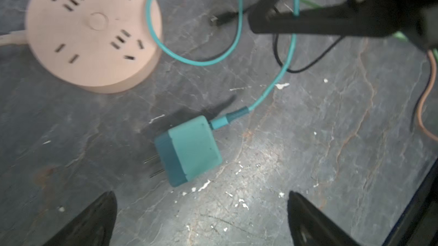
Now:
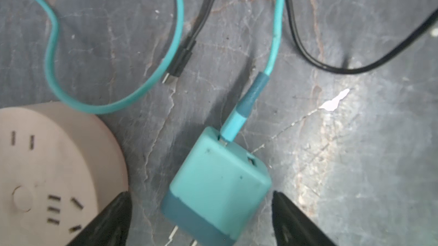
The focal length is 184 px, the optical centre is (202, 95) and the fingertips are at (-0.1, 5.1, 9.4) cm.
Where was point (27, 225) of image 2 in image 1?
[90, 38]
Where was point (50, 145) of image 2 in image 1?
[144, 4]
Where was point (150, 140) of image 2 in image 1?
[182, 51]
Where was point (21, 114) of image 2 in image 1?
out of view
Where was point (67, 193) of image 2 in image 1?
[137, 35]
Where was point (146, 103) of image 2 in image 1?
[192, 30]
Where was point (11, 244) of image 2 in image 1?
[66, 42]
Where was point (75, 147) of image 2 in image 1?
[159, 15]
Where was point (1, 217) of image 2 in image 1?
[71, 22]
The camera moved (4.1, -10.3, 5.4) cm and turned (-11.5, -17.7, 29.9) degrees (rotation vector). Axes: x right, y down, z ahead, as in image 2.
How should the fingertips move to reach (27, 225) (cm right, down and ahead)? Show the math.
Match in image 1: (90, 38)
Lens distortion: small
Without the rotation = (90, 38) rotated by (11.5, 17.7, -29.9) degrees = (132, 53)
Shift in y = 53 - 225 = -172 px
Pixels from centre = 53 - 95 = -42 px
Depth = (focal length · move down - pixels from centre · move ahead) / shift = (184 · (-10.3) - (-42) · 5.4) / (-172) = (-1895.2 - (-226.8)) / (-172) = -1668.4 / (-172) = 9.7 cm
Right of the camera ≈ -9.3 cm
Down from the camera ≈ 6.5 cm
Offset = (right, down, depth) - fingertips = (-9.3, 6.5, 9.7) - (-0.1, 5.1, 9.4) = (-9.2, 1.4, 0.3) cm
Would the fingertips close on that exact spot? no
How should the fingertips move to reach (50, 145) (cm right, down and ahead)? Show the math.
Match in image 1: (144, 4)
Lens distortion: small
Without the rotation = (144, 4) rotated by (11.5, 17.7, -29.9) degrees = (150, -6)
Shift in y = -6 - 145 = -151 px
Pixels from centre = -6 - 95 = -101 px
Depth = (focal length · move down - pixels from centre · move ahead) / shift = (184 · (-10.3) - (-101) · 5.4) / (-151) = (-1895.2 - (-545.4)) / (-151) = -1349.8 / (-151) = 8.9 cm
Right of the camera ≈ -7.4 cm
Down from the camera ≈ 2.3 cm
Offset = (right, down, depth) - fingertips = (-7.4, 2.3, 8.9) - (-0.1, 5.1, 9.4) = (-7.3, -2.8, -0.5) cm
Would the fingertips close on that exact spot? no
